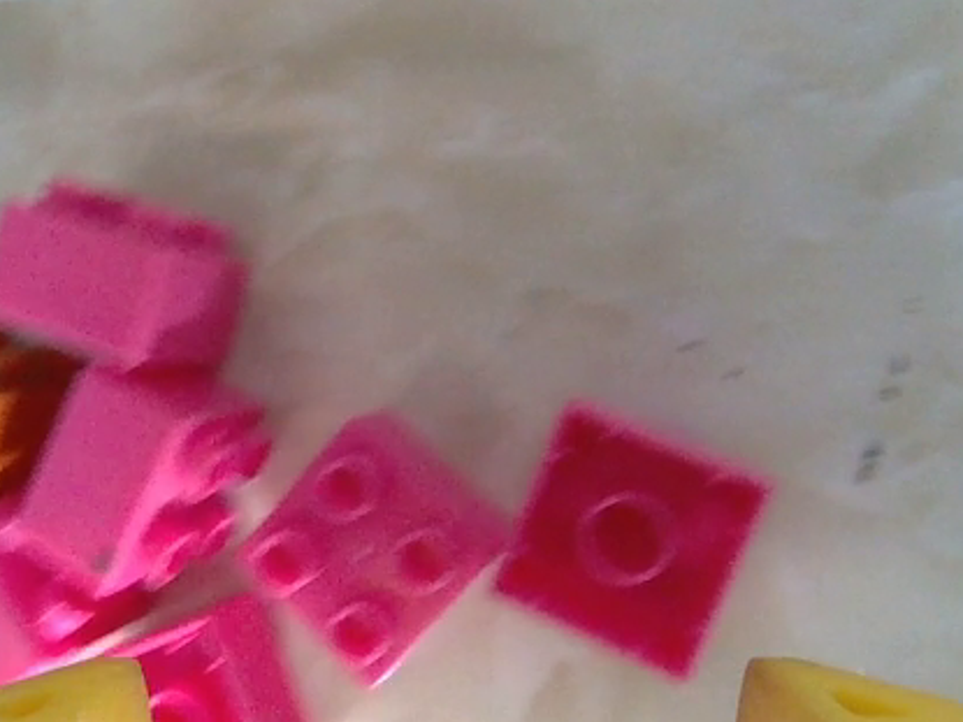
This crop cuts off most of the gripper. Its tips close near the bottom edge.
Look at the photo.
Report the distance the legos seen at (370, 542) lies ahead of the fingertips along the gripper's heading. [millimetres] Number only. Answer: 47
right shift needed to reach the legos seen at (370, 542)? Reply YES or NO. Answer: NO.
